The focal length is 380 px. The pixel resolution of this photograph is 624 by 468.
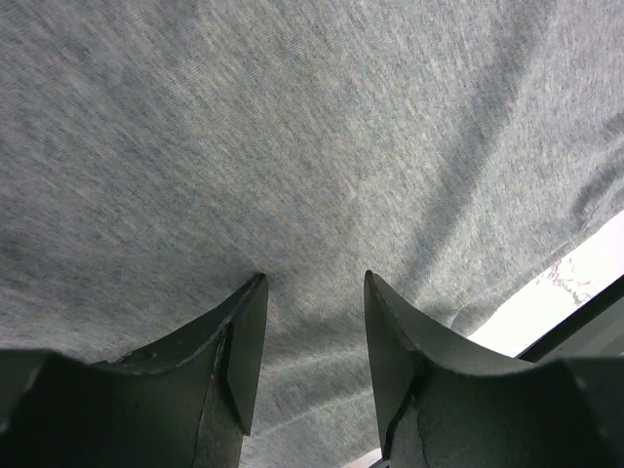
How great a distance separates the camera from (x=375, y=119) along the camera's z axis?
13.6 cm

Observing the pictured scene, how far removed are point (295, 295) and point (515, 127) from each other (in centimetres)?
12.3

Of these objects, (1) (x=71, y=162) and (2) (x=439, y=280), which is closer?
(1) (x=71, y=162)

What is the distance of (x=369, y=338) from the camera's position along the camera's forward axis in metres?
0.136

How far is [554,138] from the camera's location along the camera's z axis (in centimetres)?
18.5

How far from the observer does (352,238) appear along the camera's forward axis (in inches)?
6.32

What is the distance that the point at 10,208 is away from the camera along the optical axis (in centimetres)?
10.2

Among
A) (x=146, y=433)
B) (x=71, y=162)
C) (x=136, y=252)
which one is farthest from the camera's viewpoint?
(x=136, y=252)

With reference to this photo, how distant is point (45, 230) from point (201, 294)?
0.054 metres

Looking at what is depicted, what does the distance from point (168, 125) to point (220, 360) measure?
68 millimetres

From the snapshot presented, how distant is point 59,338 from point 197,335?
0.240ft

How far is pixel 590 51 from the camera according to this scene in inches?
6.50

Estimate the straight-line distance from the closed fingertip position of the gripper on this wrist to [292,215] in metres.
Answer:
0.028

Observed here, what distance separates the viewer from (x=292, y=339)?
17.6 centimetres

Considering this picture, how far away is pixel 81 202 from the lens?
0.109m

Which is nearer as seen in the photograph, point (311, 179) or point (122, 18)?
point (122, 18)

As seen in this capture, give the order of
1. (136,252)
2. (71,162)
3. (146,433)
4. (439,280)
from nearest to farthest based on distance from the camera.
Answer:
(146,433), (71,162), (136,252), (439,280)

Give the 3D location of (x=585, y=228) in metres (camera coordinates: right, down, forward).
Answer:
(0.171, -0.004, 0.241)

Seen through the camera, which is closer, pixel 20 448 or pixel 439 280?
pixel 20 448

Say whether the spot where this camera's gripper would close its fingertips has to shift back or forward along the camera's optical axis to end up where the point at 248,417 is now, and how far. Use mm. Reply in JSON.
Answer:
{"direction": "back", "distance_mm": 40}

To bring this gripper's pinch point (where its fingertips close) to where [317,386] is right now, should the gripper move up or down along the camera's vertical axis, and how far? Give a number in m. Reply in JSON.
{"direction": "down", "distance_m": 0.058}

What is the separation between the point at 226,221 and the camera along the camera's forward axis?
132 mm

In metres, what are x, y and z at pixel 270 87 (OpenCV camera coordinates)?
(-0.014, -0.045, 0.115)

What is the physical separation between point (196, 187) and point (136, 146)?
21 mm

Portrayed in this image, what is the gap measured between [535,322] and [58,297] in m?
0.299

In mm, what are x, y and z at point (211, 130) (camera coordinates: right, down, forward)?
(-32, -32, 114)

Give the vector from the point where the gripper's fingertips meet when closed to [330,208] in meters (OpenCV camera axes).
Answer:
(0.006, -0.029, -0.002)
